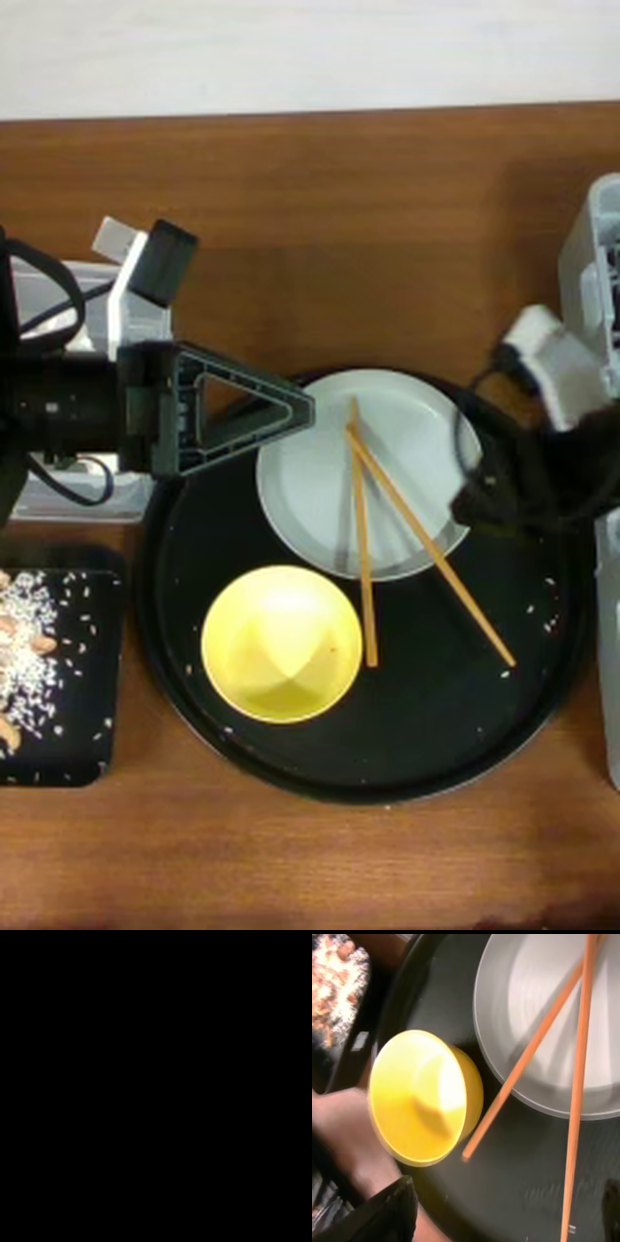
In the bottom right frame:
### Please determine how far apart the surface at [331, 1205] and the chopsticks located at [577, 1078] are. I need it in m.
0.378

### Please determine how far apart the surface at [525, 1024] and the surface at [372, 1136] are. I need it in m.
0.252

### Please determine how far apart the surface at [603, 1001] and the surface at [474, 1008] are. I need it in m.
0.110

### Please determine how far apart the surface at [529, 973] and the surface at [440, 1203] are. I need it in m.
0.253

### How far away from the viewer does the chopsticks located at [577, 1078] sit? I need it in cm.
20.4

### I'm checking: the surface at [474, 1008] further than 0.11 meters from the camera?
Yes.

